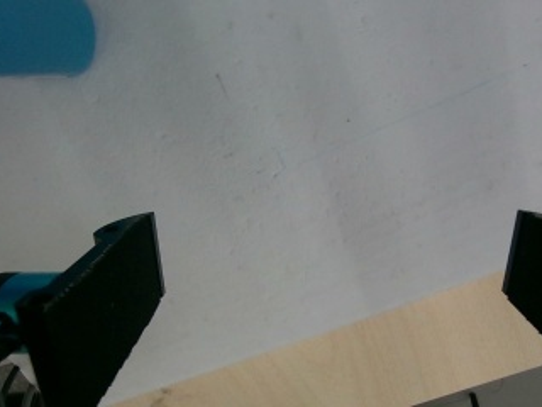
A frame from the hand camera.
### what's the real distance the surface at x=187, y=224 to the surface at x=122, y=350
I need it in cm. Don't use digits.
Sixteen centimetres

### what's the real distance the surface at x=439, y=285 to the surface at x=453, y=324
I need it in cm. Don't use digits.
Five centimetres

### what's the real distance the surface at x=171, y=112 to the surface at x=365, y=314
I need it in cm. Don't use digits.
Nineteen centimetres

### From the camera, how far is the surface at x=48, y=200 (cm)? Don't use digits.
Twenty-four centimetres

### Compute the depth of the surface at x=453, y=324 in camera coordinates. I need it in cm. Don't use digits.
Twenty-eight centimetres

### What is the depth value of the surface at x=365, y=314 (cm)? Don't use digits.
Twenty-six centimetres

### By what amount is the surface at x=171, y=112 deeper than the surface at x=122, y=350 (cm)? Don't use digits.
Thirteen centimetres

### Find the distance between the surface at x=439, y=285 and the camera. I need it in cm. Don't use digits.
Twenty-five centimetres

